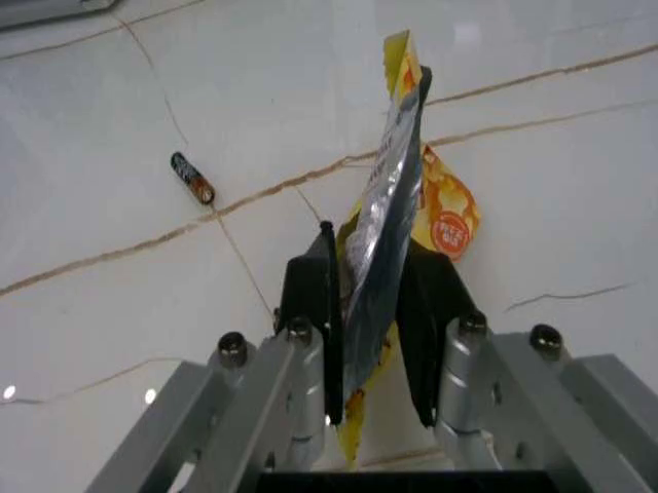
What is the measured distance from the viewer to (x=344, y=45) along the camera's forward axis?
26.2 centimetres

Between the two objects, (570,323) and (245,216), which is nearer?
(570,323)

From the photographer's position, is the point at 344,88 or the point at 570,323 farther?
the point at 344,88

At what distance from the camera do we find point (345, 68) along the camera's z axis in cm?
24.5

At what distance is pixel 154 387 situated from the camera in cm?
14.7

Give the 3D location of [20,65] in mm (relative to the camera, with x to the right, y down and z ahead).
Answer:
(-349, -157, 376)

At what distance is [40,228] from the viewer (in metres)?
0.220

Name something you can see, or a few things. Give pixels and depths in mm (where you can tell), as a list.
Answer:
- tabletop [535,185]: 161 mm
- yellow wrapper [397,195]

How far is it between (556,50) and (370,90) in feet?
0.389

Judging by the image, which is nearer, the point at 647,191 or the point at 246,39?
the point at 647,191

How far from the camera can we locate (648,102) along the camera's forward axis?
6.84 inches

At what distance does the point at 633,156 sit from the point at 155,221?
25.6 cm

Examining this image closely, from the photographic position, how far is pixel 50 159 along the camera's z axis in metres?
0.261

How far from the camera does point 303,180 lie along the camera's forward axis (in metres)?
0.194

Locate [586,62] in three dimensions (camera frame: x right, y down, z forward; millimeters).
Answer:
(157, -85, 198)

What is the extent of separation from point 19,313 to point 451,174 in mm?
241

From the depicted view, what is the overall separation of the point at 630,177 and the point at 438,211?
91 millimetres

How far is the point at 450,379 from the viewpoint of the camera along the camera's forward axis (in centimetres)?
8.8
